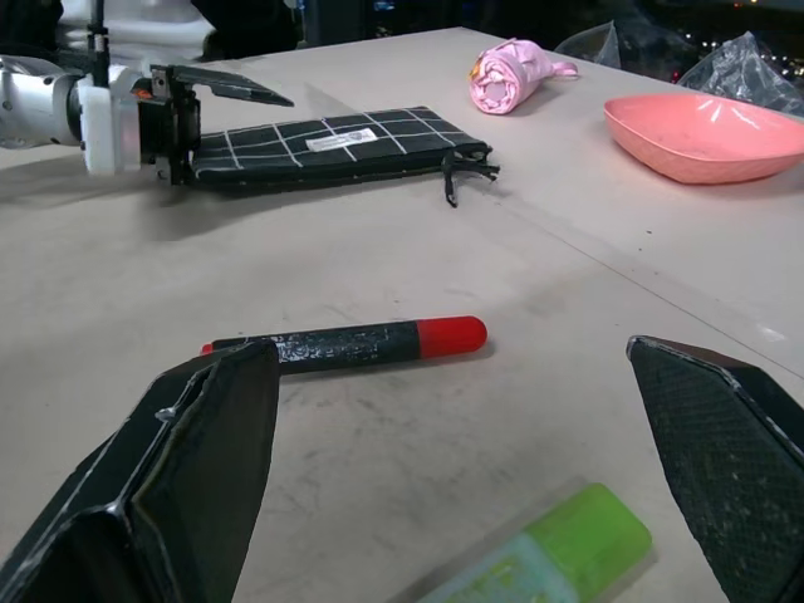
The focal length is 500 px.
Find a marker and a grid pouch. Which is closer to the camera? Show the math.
Marker: pixel (431, 338), depth: about 21.7 cm
Grid pouch: pixel (381, 145), depth: about 37.3 cm
Comparison: 21.7 < 37.3
Closer to the camera: marker
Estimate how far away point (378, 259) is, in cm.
28.8
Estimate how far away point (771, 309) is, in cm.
25.9
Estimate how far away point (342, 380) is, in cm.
21.5
